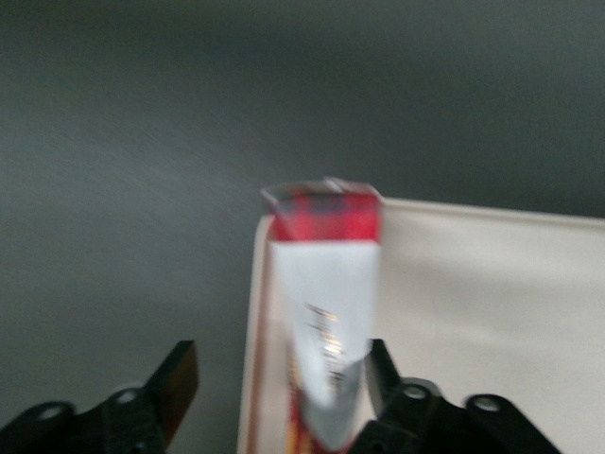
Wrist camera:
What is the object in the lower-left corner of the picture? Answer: It is a black gripper finger.
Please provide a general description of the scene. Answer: A blurry packet or tube-like item, coloured white with red and dark plaid at its upper end, appears near two black gripper fingers. Behind it is a beige, tray-like object with a rounded corner. The surrounding surface is plain dark grey.
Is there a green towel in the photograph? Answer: No, there is not.
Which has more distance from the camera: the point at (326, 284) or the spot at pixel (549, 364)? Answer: The spot at pixel (549, 364).
